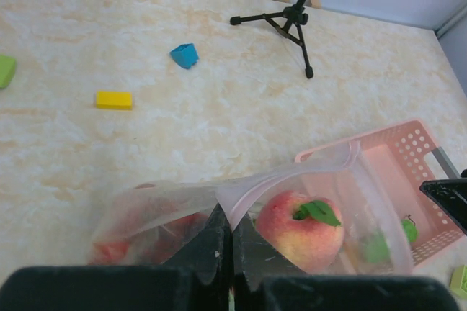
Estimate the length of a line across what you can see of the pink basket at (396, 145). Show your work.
True size ≈ 24.8 cm
Opposite edges: (354, 137), (463, 235)
Size in pixels = √((463 - 354)² + (235 - 137)²) = 147 px
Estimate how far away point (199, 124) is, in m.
0.510
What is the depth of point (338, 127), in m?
0.600
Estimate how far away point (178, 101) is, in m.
0.515
